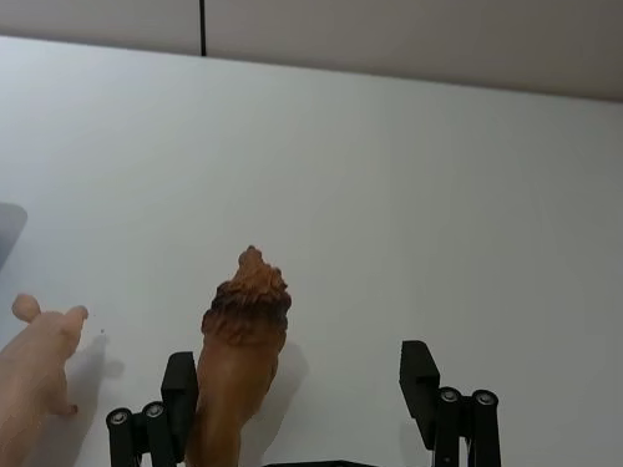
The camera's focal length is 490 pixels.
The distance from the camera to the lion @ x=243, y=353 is 16cm.
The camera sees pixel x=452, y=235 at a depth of 32cm.
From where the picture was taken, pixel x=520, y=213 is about 34cm away.
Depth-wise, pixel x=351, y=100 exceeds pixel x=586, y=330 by 14cm.
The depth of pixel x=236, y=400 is 16cm.
